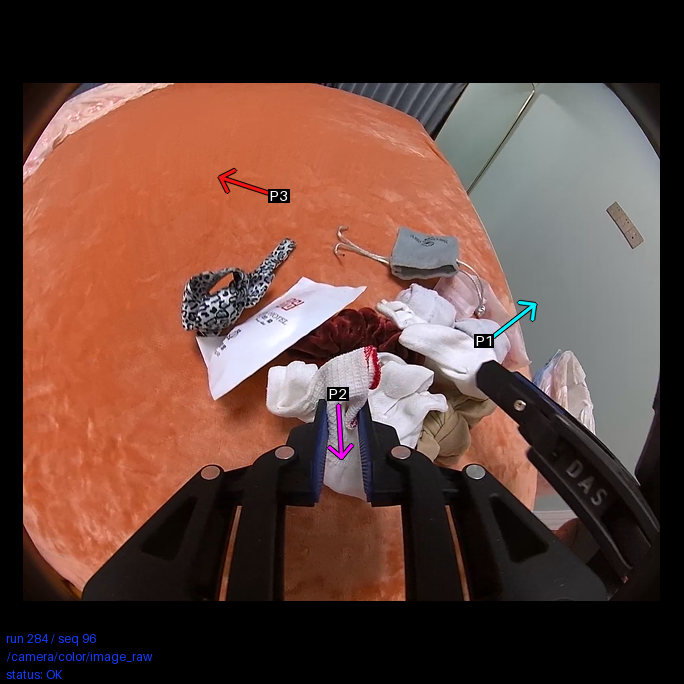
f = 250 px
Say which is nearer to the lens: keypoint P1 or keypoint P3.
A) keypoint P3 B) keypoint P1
A

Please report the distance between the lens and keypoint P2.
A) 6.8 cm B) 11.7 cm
B

